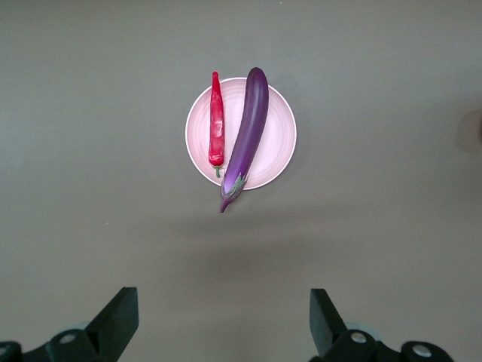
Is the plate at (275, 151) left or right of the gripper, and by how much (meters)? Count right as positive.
0.068
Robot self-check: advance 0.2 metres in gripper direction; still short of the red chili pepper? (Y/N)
Y
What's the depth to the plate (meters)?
0.531
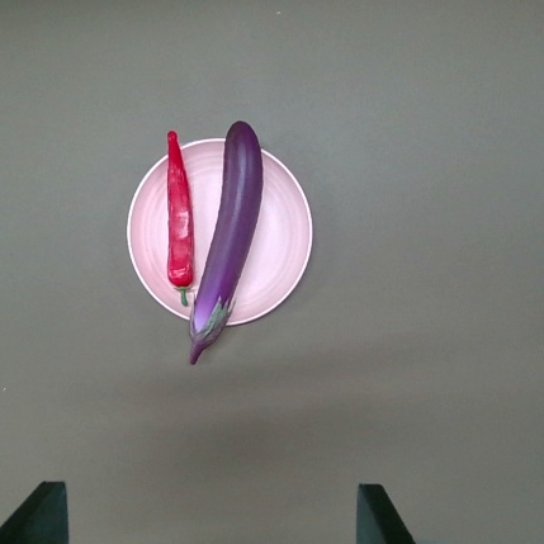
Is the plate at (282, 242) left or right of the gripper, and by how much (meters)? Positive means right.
0.050
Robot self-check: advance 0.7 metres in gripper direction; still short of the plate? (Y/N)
N
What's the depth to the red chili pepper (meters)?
0.515
